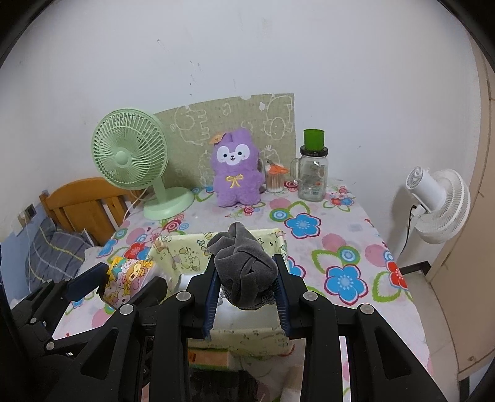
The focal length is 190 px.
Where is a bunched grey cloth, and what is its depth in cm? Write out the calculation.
Pixel: (244, 271)
Endpoints: (218, 277), (271, 257)
Apparent size = √((271 − 218)² + (277 − 257)²) = 57 px
Real size ≈ 3.1 cm
Distance = focal length × real size / apparent size = 190 × 3.1 / 57 = 10.3 cm
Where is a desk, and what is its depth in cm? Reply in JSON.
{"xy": [356, 235], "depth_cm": 36.5}
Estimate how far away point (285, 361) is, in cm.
18.9
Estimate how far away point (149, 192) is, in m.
0.66
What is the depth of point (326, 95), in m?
0.45
